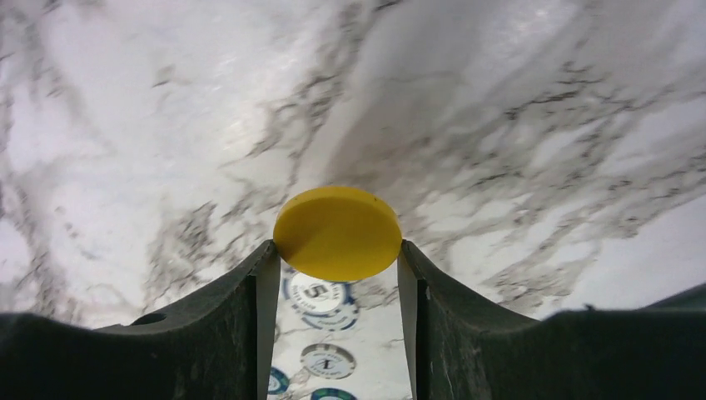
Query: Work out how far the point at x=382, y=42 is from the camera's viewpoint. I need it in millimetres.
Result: roughly 137 millimetres
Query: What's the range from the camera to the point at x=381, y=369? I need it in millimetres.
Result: roughly 260 millimetres
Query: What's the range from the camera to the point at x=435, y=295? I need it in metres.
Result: roughly 0.087 metres
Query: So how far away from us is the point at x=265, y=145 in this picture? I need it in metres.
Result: roughly 0.169 metres
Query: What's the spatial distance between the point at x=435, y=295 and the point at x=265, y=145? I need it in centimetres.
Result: roughly 11.4 centimetres
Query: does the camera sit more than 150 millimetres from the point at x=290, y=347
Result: yes
